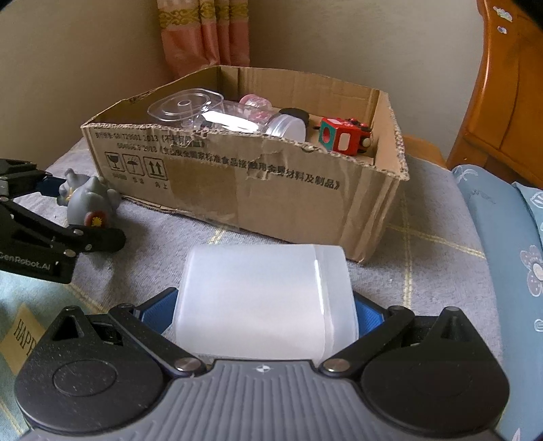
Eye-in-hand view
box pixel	(272,190)
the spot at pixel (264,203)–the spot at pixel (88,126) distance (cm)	16.4
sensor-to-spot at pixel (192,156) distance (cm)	15.3
